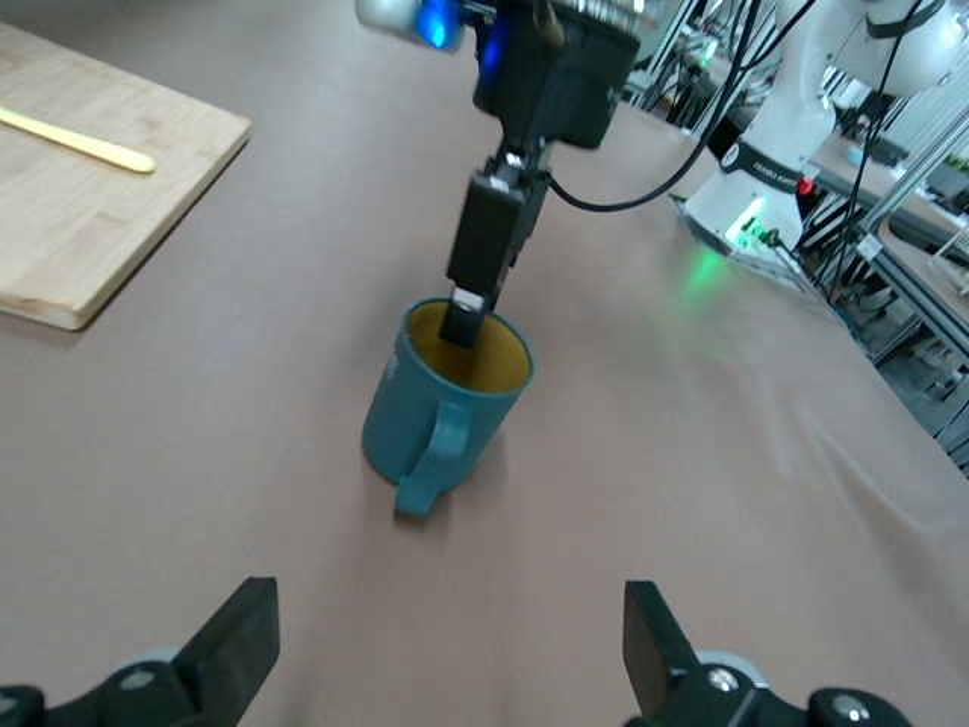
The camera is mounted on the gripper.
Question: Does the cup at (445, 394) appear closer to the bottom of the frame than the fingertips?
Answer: No.

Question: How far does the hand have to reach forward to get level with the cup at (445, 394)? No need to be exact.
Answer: 5 in.

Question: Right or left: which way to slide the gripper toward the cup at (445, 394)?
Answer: Left, that's it.

